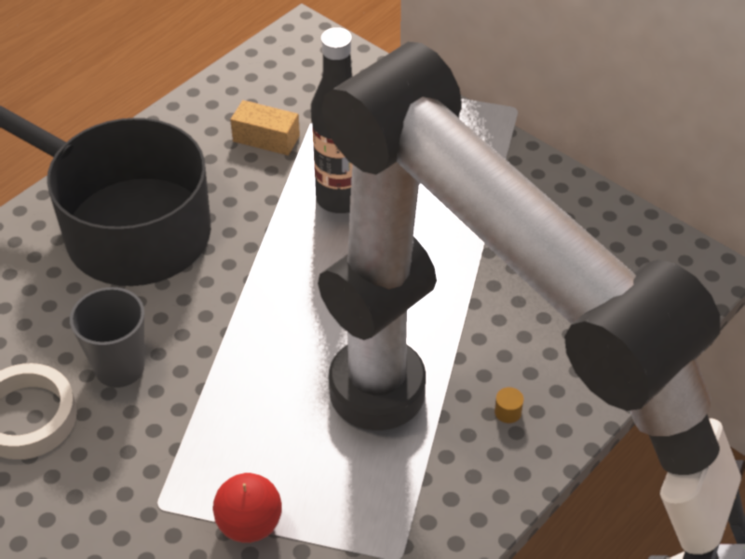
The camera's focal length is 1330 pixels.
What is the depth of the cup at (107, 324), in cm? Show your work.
Physical span ≈ 10.0 cm
Opposite edges: (107, 288), (107, 385)
Span in pixels = 385 − 288 = 97 px
Depth = focal length × physical span / span in pixels = 1330 × 10.0 / 97 = 137.1 cm
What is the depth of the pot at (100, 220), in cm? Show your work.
Physical span ≈ 18.2 cm
Opposite edges: (95, 279), (109, 121)
Span in pixels = √((109 − 95)² + (279 − 121)²) = 159 px
Depth = focal length × physical span / span in pixels = 1330 × 18.2 / 159 = 152.2 cm
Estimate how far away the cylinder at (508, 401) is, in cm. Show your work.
Physical span ≈ 3.4 cm
Opposite edges: (508, 388), (508, 422)
Span in pixels = 422 − 388 = 34 px
Depth = focal length × physical span / span in pixels = 1330 × 3.4 / 34 = 133.0 cm
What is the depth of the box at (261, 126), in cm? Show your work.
Physical span ≈ 8.3 cm
Opposite edges: (231, 119), (299, 136)
Span in pixels = √((299 − 231)² + (136 − 119)²) = 70 px
Depth = focal length × physical span / span in pixels = 1330 × 8.3 / 70 = 157.7 cm
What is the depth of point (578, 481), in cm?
130.9
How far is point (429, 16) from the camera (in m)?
1.959
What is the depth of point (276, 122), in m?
1.569
